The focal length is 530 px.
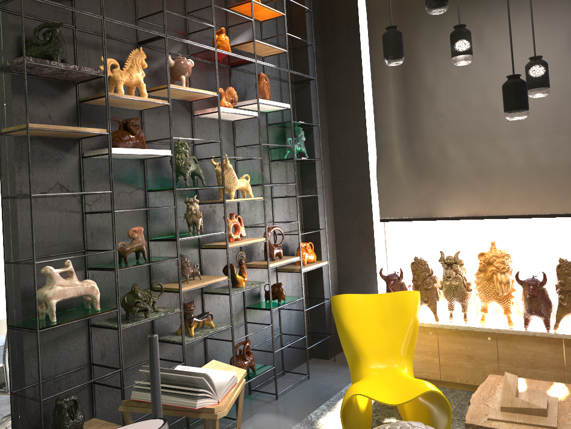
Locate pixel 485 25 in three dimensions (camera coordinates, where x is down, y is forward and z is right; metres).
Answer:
(-1.65, 4.52, 1.75)

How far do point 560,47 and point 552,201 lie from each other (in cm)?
125

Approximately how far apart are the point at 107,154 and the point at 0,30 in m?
0.88

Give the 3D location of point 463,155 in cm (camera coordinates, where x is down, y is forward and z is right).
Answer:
(-53, 471, 159)

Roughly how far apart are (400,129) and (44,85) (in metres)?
3.20

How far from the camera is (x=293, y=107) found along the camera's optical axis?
17.2ft

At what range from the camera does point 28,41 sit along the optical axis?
292 centimetres

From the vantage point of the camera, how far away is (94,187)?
3.30 meters

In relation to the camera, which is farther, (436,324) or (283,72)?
(283,72)

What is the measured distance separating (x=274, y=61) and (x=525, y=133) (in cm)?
233

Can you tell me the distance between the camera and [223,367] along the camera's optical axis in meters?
3.39

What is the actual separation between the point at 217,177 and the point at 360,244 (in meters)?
1.89

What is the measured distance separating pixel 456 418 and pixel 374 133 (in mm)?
2618

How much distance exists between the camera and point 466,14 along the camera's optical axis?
181 inches

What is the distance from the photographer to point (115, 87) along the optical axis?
3432 mm

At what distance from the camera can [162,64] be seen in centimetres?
378

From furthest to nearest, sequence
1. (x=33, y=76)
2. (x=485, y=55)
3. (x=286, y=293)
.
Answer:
(x=286, y=293), (x=485, y=55), (x=33, y=76)

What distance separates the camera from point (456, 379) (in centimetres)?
430

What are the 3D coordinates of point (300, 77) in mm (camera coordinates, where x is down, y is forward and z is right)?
(-1366, 5237, 147)

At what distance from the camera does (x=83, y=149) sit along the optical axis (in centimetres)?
323

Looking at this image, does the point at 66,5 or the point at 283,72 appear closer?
the point at 66,5

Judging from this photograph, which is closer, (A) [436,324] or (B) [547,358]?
(B) [547,358]

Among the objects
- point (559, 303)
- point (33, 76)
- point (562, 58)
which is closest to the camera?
point (33, 76)
